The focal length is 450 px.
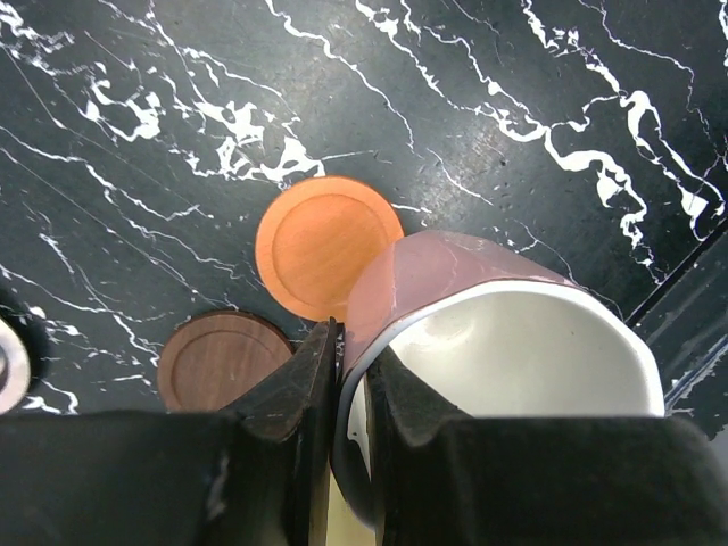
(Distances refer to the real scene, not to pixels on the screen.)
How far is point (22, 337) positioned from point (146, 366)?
7.5 cm

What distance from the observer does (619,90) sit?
0.867 feet

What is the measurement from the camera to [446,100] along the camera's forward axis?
258 millimetres

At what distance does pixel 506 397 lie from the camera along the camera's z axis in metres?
0.17

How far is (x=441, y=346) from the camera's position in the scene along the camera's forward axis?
7.75 inches

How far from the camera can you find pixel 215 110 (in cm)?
24.9

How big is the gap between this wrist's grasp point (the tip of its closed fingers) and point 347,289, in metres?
0.12

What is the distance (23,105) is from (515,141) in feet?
0.91

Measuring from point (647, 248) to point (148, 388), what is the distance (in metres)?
0.34

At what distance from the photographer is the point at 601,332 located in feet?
0.38

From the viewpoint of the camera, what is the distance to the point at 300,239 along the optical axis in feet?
0.87

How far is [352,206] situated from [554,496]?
0.24 metres

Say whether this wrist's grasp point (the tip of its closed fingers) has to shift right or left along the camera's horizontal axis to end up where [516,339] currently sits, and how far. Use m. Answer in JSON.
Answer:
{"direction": "right", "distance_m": 0.061}

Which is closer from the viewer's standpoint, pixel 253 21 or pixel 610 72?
pixel 253 21

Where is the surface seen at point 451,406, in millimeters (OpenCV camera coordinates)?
(16, 23, 77)

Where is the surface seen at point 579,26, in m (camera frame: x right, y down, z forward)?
(0.129, -0.143, 0.253)

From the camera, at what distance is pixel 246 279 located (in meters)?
0.27

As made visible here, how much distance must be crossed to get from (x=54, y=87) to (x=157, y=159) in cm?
6.4

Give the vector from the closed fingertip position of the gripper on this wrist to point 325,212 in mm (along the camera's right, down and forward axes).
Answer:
(-16, -56, 112)

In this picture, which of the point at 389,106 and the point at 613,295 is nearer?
the point at 389,106

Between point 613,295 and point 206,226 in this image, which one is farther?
point 613,295

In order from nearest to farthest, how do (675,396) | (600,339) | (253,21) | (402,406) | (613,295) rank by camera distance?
(402,406)
(600,339)
(253,21)
(613,295)
(675,396)

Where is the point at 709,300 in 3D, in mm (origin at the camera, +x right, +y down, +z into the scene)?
(246, 18, 306)

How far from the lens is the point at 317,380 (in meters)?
0.09

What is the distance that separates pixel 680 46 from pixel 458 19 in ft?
0.44

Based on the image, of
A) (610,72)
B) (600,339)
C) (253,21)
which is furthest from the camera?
(610,72)

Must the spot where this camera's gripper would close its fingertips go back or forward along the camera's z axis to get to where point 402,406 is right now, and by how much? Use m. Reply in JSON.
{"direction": "back", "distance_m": 0.071}
